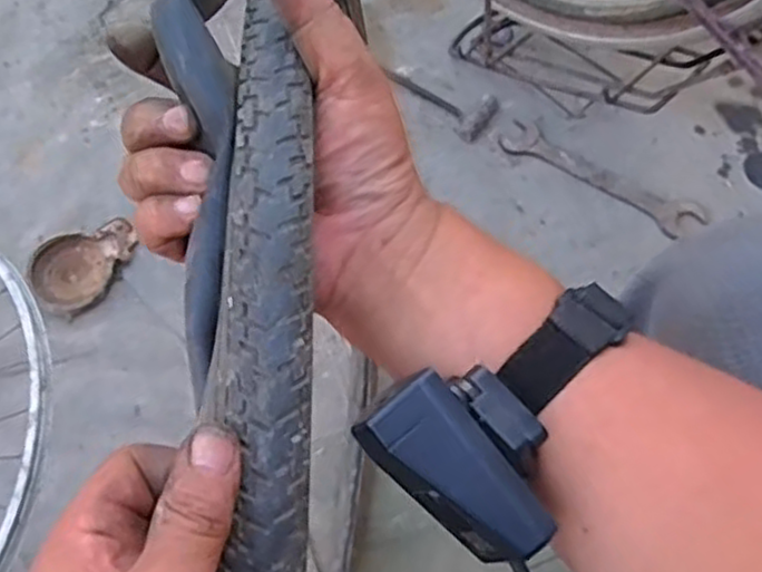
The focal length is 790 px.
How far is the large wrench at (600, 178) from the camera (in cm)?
102.7
